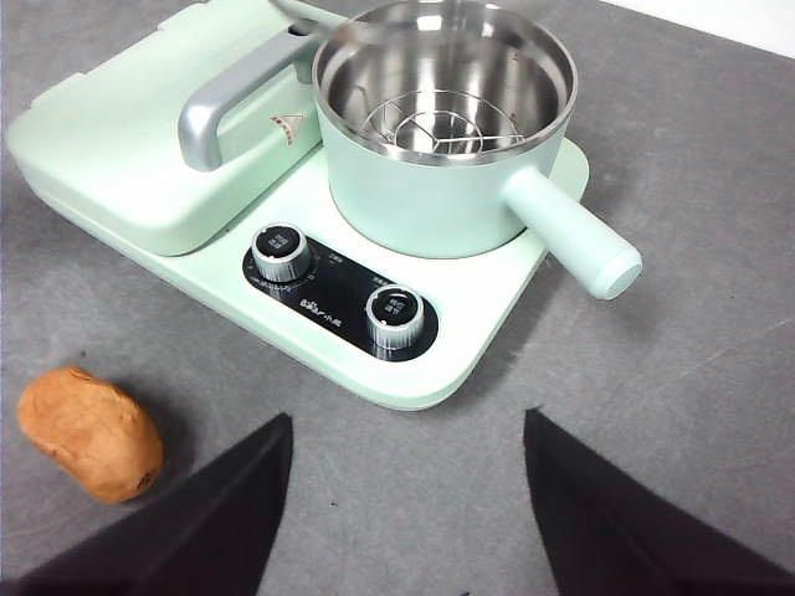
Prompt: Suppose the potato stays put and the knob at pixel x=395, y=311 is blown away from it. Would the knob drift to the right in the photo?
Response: Yes.

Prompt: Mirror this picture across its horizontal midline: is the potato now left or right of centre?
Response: Left.

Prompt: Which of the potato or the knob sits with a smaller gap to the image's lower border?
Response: The potato.

